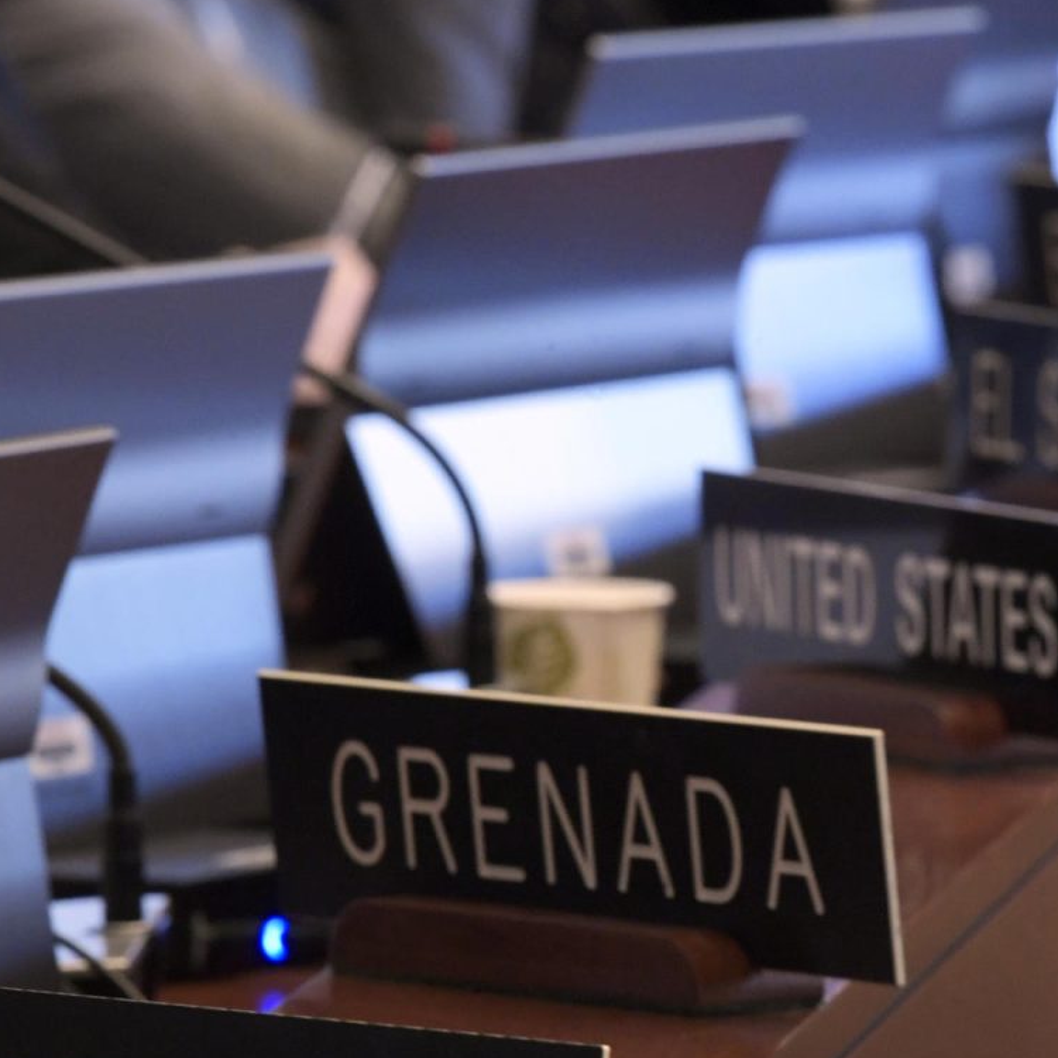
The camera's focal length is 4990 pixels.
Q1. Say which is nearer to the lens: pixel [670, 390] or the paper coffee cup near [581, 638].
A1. paper coffee cup near [581, 638]

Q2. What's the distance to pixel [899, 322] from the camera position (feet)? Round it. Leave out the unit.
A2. 10

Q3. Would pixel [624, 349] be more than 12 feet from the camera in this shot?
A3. No.

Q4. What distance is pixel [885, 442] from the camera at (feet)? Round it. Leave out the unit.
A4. 10

